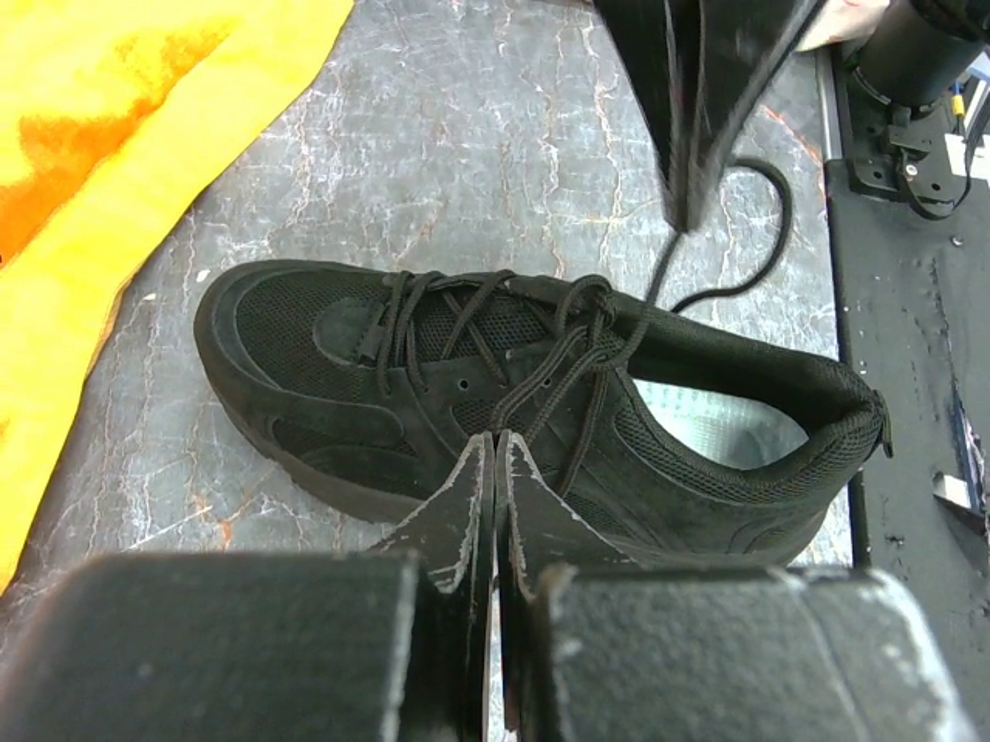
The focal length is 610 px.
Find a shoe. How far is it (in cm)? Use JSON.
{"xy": [359, 374], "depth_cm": 22.9}
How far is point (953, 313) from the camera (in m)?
0.36
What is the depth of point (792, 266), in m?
0.36
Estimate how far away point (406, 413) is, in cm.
22.6
